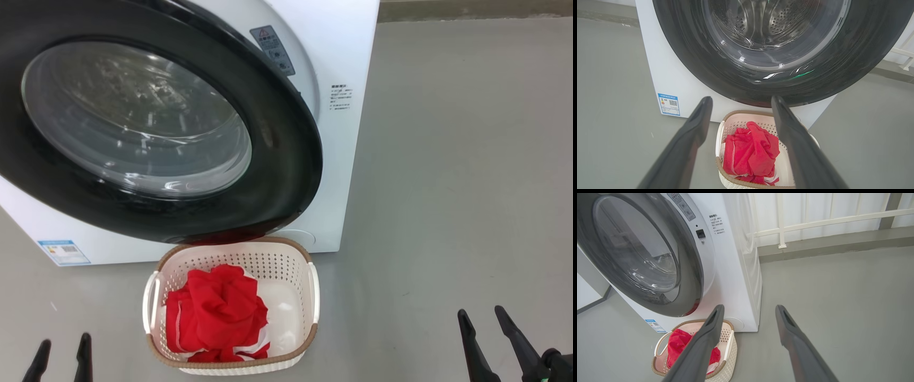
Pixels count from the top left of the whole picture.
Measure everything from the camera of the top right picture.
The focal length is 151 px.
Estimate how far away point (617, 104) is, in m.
0.628
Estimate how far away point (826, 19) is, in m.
0.374
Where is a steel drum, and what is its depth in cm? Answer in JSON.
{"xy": [766, 15], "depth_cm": 41.8}
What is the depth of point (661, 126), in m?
0.588
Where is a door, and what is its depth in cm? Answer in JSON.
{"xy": [867, 45], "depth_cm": 31.4}
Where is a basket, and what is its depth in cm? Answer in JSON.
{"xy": [732, 122], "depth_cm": 52.4}
